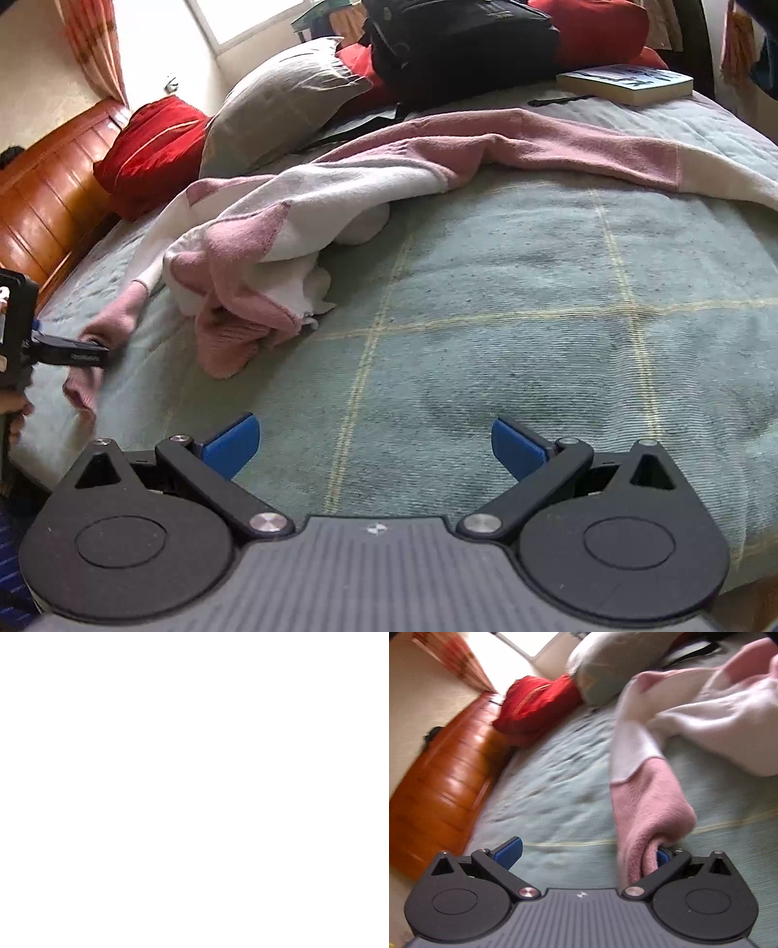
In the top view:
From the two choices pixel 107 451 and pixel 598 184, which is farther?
pixel 598 184

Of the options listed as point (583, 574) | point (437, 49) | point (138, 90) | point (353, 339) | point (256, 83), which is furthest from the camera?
point (138, 90)

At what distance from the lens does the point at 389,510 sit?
15.2cm

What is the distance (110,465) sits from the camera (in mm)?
68

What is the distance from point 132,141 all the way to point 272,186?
114.6cm

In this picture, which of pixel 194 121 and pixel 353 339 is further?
pixel 194 121

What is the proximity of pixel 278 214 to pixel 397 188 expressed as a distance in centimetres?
9.2

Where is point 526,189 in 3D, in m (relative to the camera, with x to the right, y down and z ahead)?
(0.128, -0.122, 0.273)

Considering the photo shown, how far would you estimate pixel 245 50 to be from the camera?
186.7 cm

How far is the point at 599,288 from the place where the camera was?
186mm

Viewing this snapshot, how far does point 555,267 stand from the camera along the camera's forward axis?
21.0 centimetres

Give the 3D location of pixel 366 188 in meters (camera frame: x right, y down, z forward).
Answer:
(-0.008, -0.101, 0.238)

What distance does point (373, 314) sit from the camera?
0.783 feet

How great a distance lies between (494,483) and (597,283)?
13.4cm

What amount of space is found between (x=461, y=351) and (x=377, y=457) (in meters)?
0.073

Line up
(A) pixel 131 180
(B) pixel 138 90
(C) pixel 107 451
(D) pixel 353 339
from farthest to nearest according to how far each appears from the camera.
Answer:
1. (B) pixel 138 90
2. (A) pixel 131 180
3. (D) pixel 353 339
4. (C) pixel 107 451

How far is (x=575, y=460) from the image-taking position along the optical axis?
75 mm

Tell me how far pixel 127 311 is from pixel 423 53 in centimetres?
55.8

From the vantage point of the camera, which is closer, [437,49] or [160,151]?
[437,49]

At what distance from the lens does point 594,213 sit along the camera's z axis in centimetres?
22.9

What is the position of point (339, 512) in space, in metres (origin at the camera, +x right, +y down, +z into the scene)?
(-0.019, 0.086, 0.159)

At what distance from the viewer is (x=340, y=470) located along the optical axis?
17.3cm

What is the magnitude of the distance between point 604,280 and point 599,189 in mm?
114
